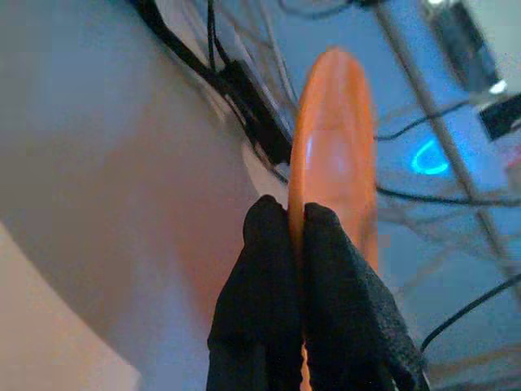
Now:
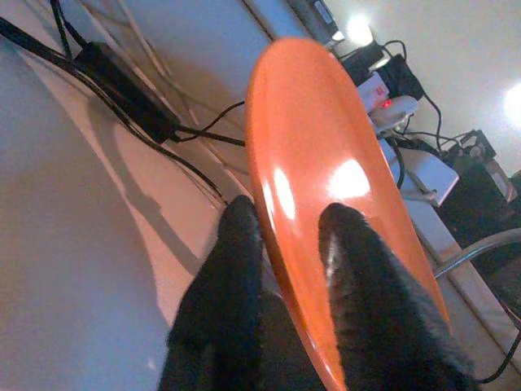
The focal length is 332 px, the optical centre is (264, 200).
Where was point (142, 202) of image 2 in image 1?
hidden
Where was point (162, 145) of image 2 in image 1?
[275, 167]
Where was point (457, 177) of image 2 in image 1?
out of view
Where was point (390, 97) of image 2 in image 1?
out of view
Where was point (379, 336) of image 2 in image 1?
on the gripper
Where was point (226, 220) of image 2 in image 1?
on the gripper
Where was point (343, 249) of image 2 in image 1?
on the gripper
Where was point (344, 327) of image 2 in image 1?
on the gripper
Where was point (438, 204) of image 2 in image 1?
out of view
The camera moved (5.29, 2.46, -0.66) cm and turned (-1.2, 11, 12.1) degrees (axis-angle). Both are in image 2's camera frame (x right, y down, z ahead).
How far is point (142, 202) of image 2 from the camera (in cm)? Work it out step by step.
Match in image 1: hidden, so can't triangulate
Depth by eye ≈ 27.1 cm
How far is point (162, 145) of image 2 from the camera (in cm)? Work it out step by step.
Match in image 1: (275, 167)
Lens distortion: small
Corrected for the turn = (275, 167) rotated by (1.2, -11, -12.1) degrees = (203, 165)
Disparity in x = 203 − 162 = 41 px
Pixels from centre = 203 − 264 = -61 px
Depth = (focal length × move right − pixels from centre × move ahead) ÷ disparity = (332 × 5.29 − (-61) × (-0.66)) ÷ 41 = (1756.28 − 40.26) ÷ 41 = 1716.02 ÷ 41 = 41.9 cm
